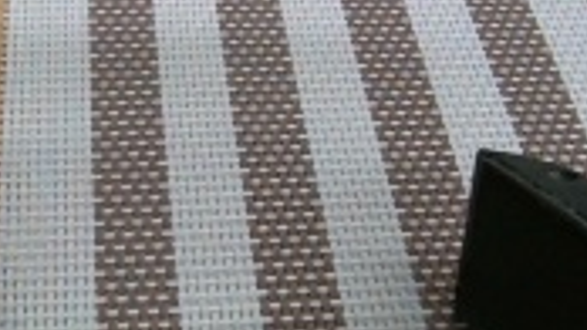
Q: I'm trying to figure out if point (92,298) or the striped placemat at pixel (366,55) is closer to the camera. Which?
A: point (92,298)
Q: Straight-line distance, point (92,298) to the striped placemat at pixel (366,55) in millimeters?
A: 63
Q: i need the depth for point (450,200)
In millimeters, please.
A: 118
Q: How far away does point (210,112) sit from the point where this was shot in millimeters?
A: 118
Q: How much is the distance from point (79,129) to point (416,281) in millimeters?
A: 55
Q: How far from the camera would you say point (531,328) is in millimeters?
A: 84
